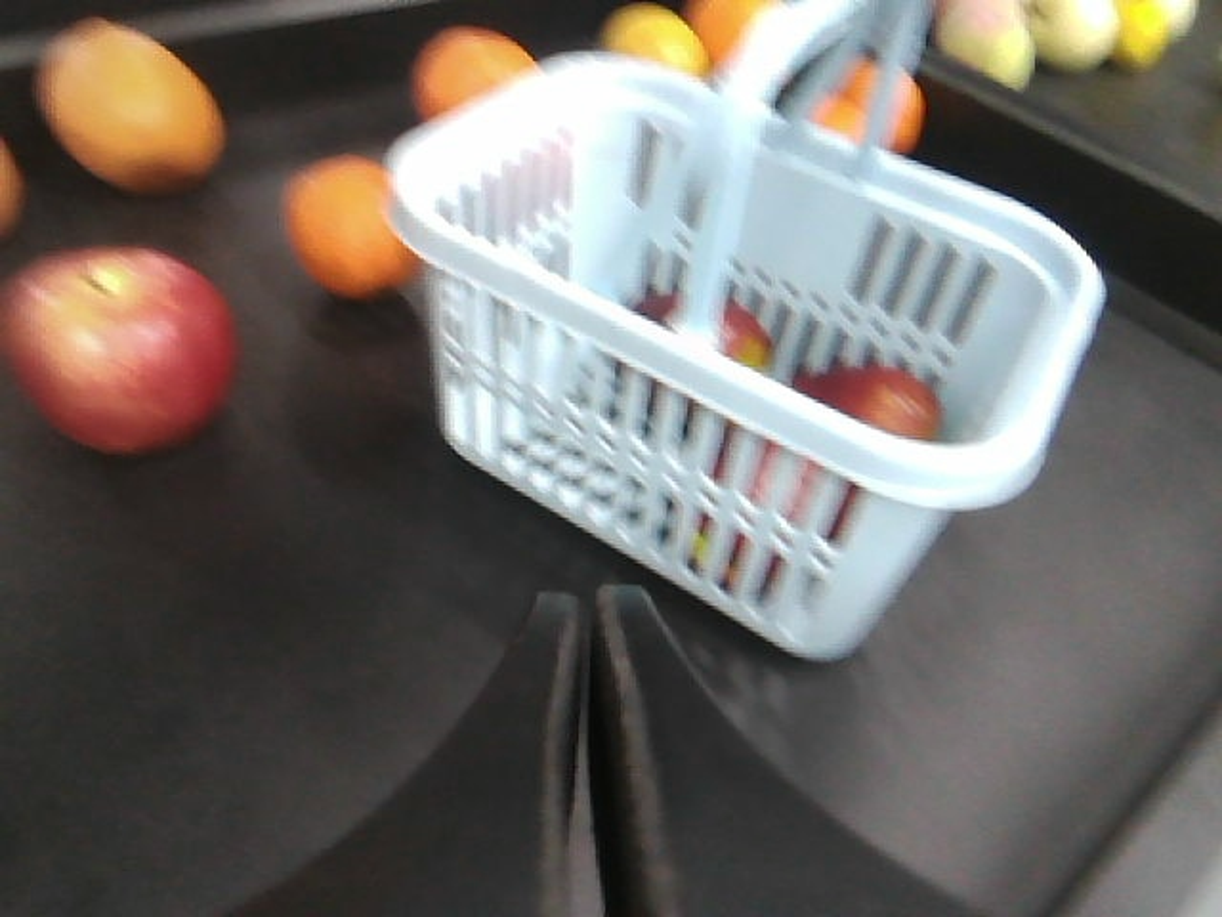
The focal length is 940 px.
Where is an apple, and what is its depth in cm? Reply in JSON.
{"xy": [121, 342], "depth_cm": 41.0}
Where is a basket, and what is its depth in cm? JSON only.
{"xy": [608, 180], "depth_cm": 51.1}
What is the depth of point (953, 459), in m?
0.30
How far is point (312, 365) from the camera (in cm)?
52.1
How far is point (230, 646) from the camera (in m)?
0.39
